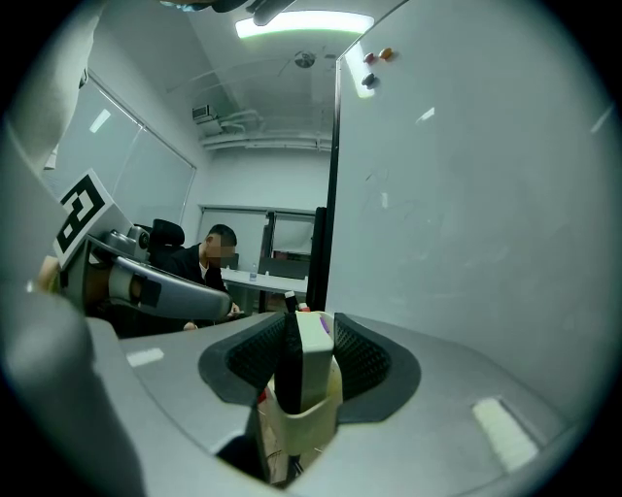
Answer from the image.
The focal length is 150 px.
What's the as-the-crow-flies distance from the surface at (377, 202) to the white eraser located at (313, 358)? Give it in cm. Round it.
Roughly 16 cm.
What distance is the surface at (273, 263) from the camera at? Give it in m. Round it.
Roughly 1.96 m.
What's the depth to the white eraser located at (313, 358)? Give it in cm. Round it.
Roughly 8 cm.
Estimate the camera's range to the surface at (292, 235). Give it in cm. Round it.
Roughly 227 cm.
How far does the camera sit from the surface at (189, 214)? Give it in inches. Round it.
Roughly 78 in.
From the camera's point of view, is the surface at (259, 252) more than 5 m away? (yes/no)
No.
